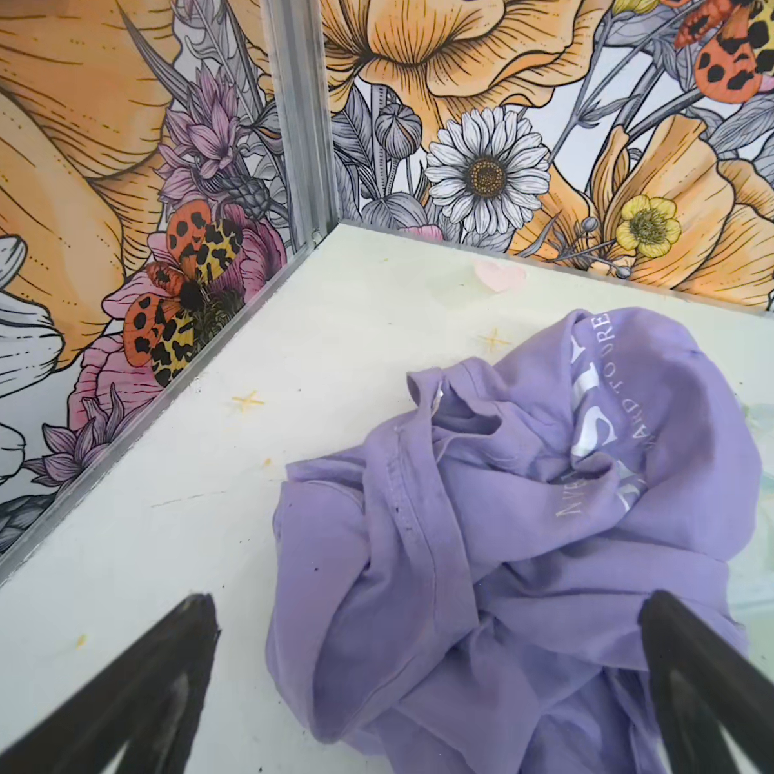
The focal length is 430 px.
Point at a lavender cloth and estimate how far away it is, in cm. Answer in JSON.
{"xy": [482, 541], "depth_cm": 17.5}
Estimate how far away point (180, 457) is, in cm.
27.6
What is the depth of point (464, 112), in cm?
42.0
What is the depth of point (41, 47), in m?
0.233
